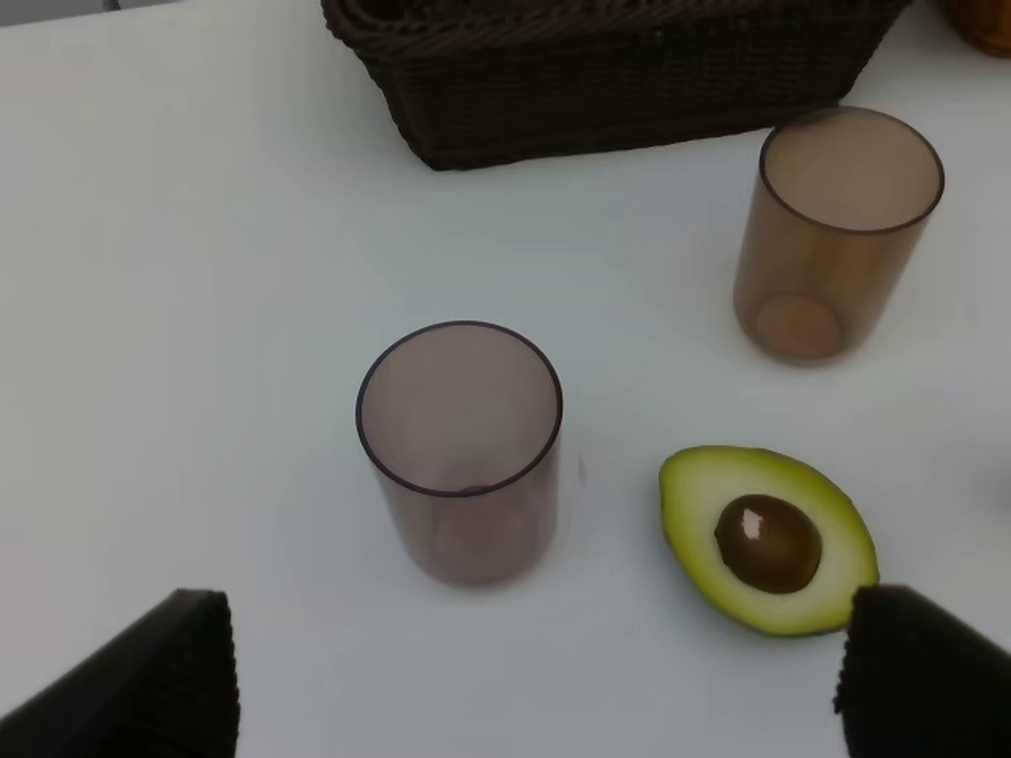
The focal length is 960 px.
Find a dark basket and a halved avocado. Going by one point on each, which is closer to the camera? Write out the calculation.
Dark basket: at (601, 71), depth ≈ 47.9 cm
Halved avocado: at (770, 537), depth ≈ 35.6 cm
Depths: 35.6 < 47.9
Closer: halved avocado
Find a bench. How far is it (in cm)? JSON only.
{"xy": [206, 316], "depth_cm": 48.1}
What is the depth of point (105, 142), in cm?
55.1
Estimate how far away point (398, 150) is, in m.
0.540
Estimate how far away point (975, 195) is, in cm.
50.6
